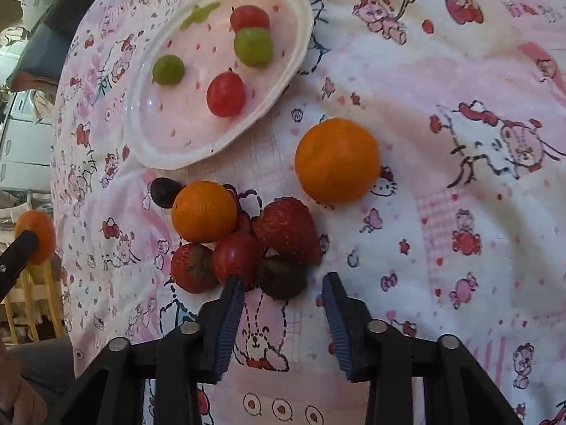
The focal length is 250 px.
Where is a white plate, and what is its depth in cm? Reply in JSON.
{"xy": [172, 130], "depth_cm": 19.8}
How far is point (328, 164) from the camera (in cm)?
10.7
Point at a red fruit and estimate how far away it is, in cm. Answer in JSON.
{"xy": [285, 227], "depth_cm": 12.5}
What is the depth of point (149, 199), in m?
0.203
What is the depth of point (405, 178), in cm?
11.5
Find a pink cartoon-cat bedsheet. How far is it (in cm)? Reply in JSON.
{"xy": [468, 66], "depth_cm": 9.6}
